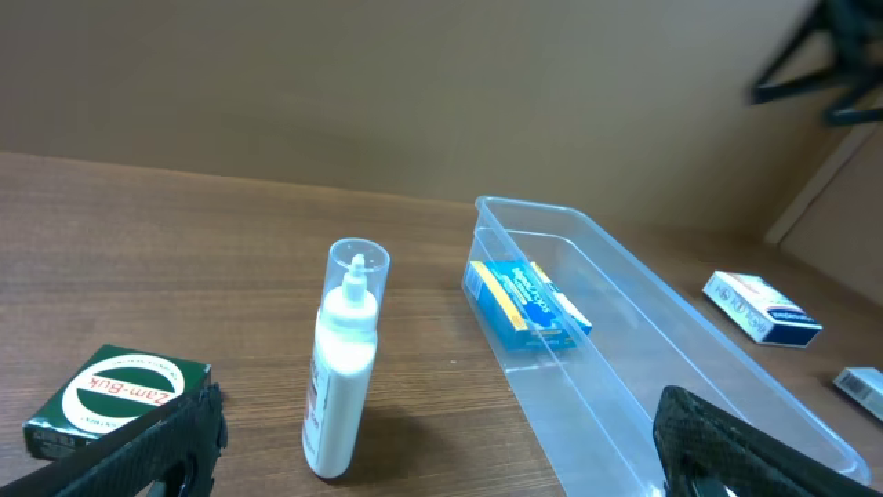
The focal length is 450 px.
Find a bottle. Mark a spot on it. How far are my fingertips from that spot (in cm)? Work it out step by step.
Where the fingertips would meet: pixel (438, 408), depth ≈ 9.5 cm
Bottle: pixel (345, 345), depth ≈ 21.4 cm
Ahead = object depth - fingertip depth = 21.4 - 9.5 = 11.9 cm
Right of the fingertips ≈ -4.5 cm
Down from the fingertips ≈ 1.2 cm
Straight-line distance = √(ahead² + right² + down²) = √(11.9² + (-4.5)² + 1.2²) = 12.8 cm
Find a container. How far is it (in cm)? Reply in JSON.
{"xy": [587, 387], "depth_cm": 27.2}
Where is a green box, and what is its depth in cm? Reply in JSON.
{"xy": [127, 380], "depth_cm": 25.3}
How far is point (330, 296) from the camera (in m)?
0.21
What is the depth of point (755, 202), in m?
0.89
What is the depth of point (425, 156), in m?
0.63
